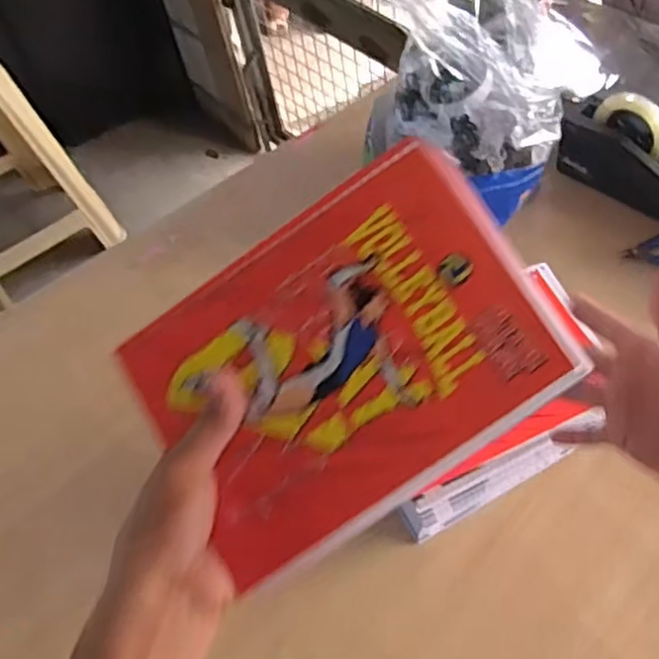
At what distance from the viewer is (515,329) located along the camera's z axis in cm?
29.9

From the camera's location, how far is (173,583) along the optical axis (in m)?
0.33

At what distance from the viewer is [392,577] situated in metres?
0.64

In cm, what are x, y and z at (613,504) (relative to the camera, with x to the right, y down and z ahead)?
(29.0, 18.0, 63.6)

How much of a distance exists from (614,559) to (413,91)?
1.837 ft

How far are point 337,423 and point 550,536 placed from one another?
381 mm

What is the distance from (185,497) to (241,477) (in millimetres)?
27

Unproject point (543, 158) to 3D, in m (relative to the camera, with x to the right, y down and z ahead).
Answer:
(0.259, -0.206, 0.765)

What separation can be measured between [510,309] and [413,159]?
9.1 cm

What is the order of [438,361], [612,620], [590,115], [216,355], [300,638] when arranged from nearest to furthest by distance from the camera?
1. [438,361]
2. [216,355]
3. [612,620]
4. [300,638]
5. [590,115]

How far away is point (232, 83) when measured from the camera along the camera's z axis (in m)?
2.61

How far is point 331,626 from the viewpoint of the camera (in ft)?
2.06

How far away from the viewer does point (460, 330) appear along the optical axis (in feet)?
1.02

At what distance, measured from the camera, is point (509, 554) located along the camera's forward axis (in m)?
0.62

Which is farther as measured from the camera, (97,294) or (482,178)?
(97,294)

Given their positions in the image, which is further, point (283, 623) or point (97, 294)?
point (97, 294)

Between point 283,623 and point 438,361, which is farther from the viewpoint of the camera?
point 283,623

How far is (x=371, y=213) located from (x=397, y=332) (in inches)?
2.49

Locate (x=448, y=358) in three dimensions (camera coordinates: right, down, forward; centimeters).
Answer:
(5.8, 1.4, 30.9)

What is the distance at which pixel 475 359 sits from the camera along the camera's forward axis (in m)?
0.30

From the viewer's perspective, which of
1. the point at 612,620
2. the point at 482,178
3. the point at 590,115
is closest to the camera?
the point at 612,620

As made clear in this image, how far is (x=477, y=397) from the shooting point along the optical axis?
0.992 ft

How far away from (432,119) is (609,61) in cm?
50.1
